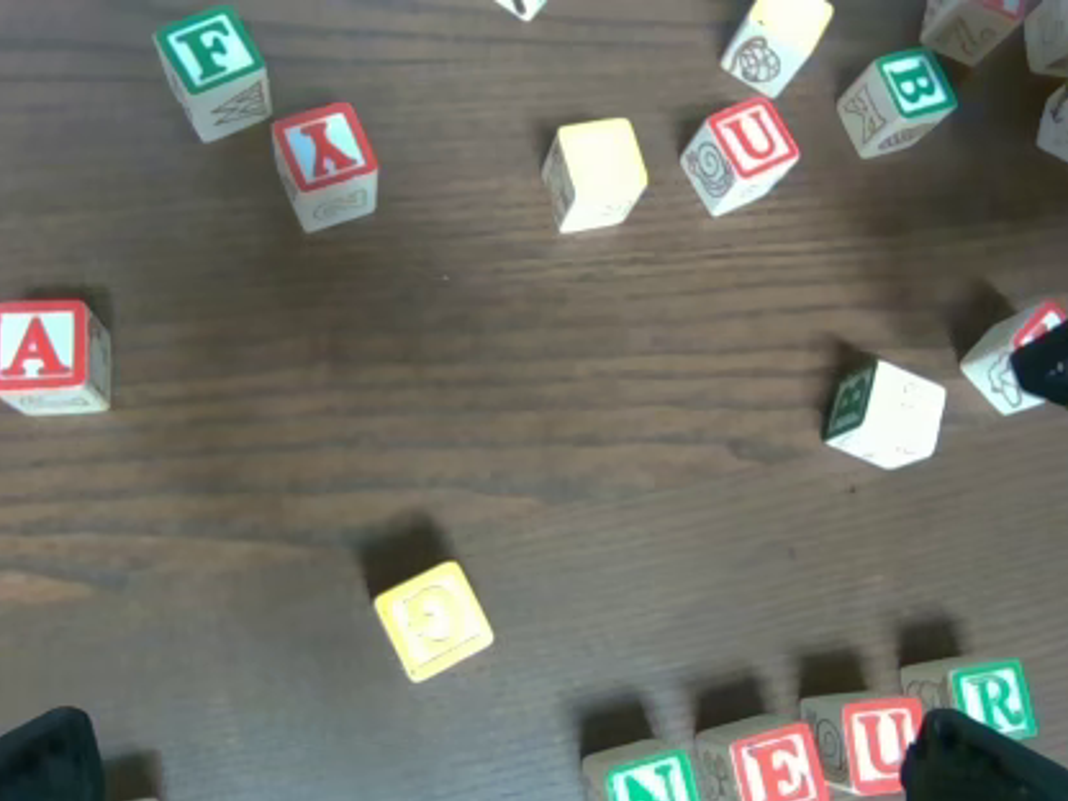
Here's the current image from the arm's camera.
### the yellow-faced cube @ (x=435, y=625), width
0.030 m.

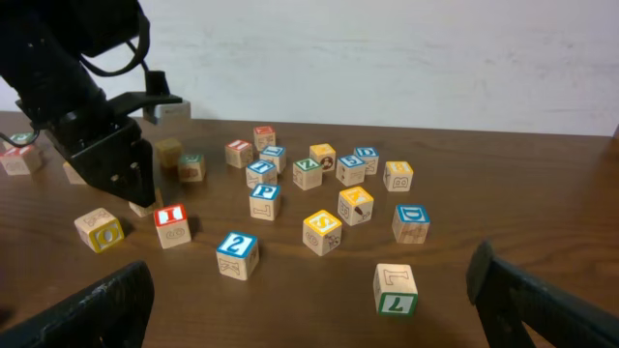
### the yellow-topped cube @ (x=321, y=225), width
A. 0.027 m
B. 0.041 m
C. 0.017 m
B

